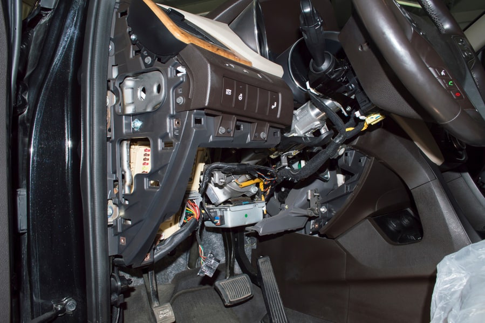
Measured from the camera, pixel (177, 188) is 0.92 meters away.
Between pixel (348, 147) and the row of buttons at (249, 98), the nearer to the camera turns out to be the row of buttons at (249, 98).
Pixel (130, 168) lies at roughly 1.04 meters from the camera.
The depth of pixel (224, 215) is 1.25 meters.
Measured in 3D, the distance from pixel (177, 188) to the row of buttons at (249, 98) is 0.23 meters.
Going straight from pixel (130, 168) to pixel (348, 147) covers 0.63 meters.
